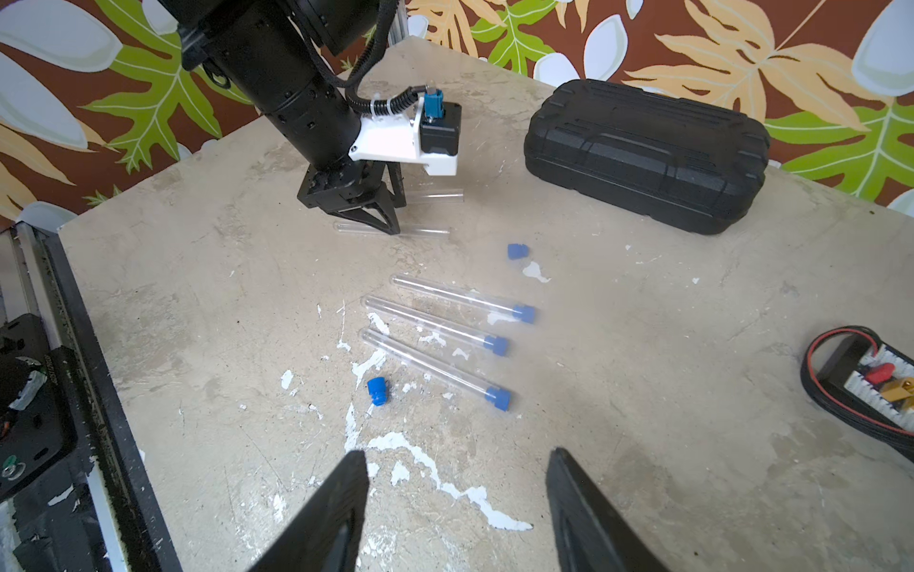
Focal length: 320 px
- lateral correction for the loose stopper seen at [376, 389]: left
